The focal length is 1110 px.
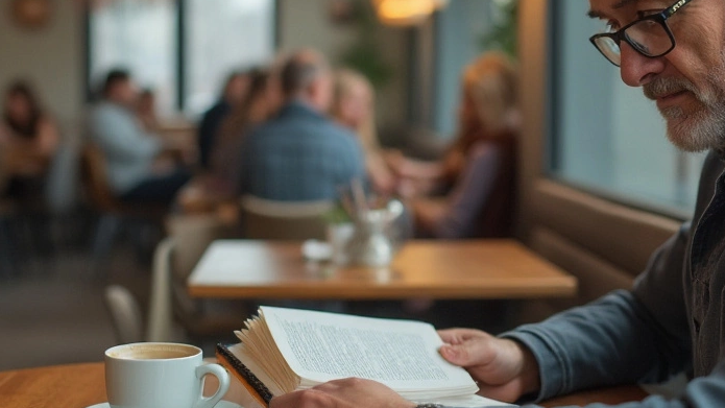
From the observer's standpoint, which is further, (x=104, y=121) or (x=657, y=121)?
(x=104, y=121)

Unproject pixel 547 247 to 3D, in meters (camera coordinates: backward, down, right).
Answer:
(-3.89, 0.15, 0.65)

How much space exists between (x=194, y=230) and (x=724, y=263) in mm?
2692

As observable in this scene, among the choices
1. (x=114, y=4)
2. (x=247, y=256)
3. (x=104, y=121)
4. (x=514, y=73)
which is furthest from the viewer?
(x=114, y=4)

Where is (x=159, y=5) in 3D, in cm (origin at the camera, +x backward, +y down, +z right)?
(-1153, -205, -210)

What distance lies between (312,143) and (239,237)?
0.50 meters

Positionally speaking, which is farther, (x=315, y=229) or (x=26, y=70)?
(x=26, y=70)

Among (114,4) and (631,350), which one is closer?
(631,350)

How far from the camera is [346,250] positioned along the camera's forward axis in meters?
3.06

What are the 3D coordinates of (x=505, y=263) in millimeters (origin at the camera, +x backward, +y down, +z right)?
(-3144, 169, 406)

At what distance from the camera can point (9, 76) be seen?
1173 centimetres

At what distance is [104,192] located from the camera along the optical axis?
7936mm

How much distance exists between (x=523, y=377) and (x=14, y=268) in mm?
7019

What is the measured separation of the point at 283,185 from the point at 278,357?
326cm

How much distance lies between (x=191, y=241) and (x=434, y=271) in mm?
1096

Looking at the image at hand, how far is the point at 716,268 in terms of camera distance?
1290 millimetres

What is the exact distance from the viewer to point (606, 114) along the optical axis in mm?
4230

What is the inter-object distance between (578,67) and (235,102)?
12.4ft

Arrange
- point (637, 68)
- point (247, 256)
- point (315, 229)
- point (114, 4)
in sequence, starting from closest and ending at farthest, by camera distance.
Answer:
point (637, 68)
point (247, 256)
point (315, 229)
point (114, 4)

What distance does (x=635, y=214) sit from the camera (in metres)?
2.86

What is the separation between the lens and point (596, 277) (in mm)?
3113

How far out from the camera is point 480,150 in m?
4.61

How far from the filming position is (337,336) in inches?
54.1
